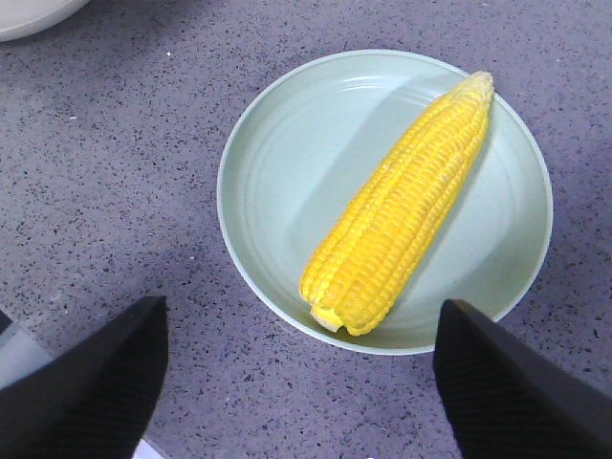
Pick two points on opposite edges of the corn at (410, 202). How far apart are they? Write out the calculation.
True size ≈ 4.6 cm
Edge pixels: (371, 177), (441, 222)
Size in the image = √((441 − 371)² + (222 − 177)²) = 83 px
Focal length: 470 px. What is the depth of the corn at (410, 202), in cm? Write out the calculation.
Distance from the camera = focal length × true size / size in the image = 470 × 4.6 / 83 = 26.0 cm
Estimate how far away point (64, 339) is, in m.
0.277
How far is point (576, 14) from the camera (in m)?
0.365
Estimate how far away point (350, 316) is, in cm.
23.9
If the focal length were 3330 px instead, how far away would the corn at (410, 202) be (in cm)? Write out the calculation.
Distance from the camera = focal length × true size / size in the image = 3330 × 4.6 / 83 = 184.6 cm
